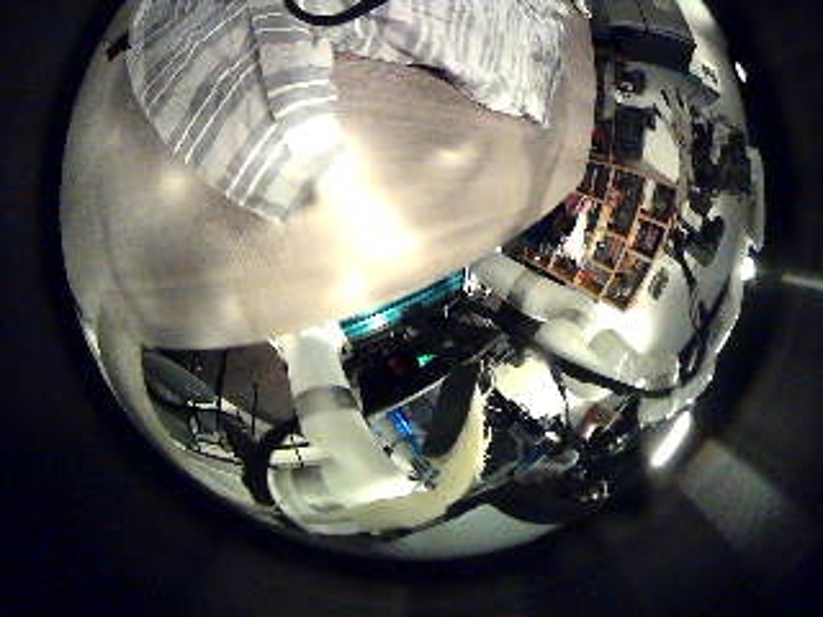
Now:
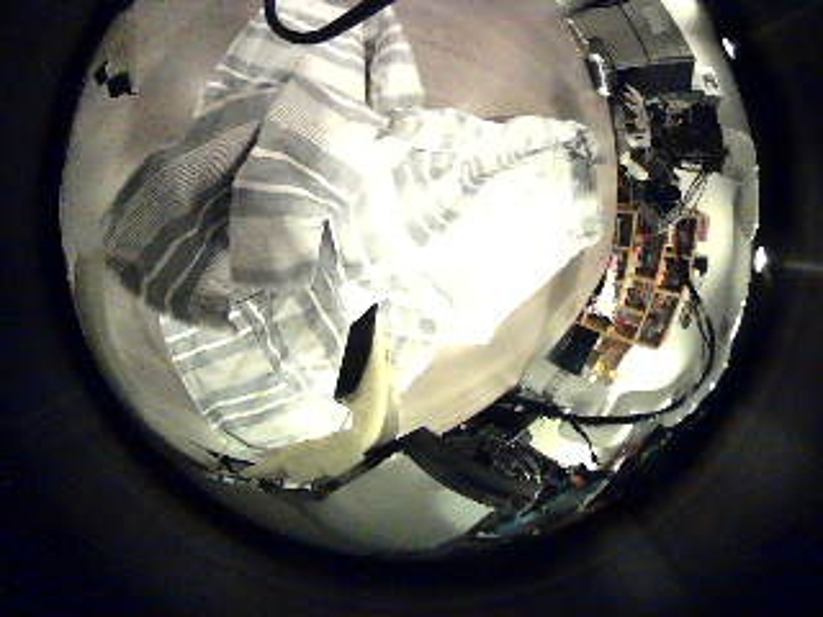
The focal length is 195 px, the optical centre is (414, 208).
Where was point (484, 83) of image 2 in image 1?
out of view
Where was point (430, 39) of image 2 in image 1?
out of view
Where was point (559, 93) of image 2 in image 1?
out of view
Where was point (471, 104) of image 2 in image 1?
out of view
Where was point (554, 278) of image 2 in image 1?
[512, 110]
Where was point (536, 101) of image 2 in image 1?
out of view
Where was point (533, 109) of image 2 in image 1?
out of view
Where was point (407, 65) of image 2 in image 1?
out of view
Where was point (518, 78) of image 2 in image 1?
out of view
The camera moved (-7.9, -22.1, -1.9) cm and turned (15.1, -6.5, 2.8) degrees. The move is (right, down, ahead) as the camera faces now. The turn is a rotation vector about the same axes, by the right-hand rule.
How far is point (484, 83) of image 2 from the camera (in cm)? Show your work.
Same point in image 1: out of view, so can't triangulate
Estimated depth ≈ 19.3 cm
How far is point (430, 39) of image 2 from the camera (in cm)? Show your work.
Same point in image 1: out of view, so can't triangulate
Estimated depth ≈ 15.9 cm
